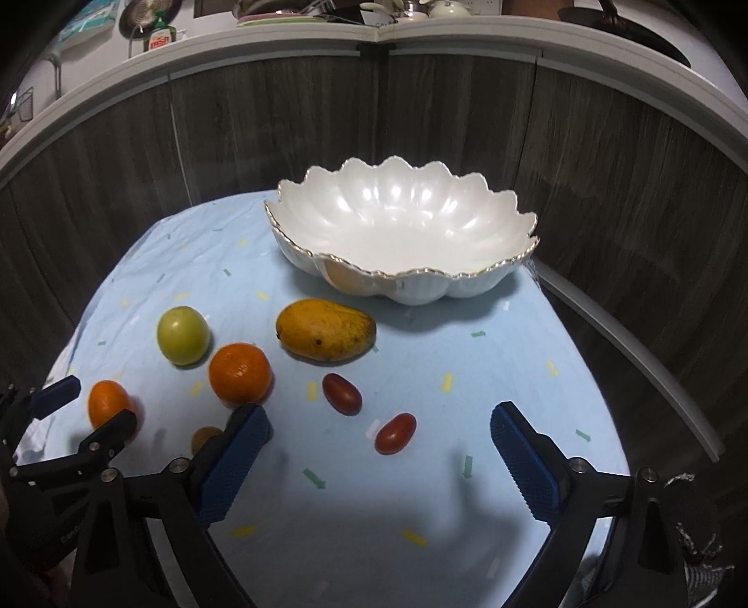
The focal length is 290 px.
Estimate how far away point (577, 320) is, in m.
0.388
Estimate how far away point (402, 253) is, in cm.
31.1
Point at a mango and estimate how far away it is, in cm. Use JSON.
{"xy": [318, 330], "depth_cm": 19.8}
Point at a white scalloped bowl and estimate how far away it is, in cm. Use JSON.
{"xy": [398, 231], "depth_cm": 35.0}
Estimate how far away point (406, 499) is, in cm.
14.5
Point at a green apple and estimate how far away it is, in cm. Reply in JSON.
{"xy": [183, 334], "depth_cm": 18.5}
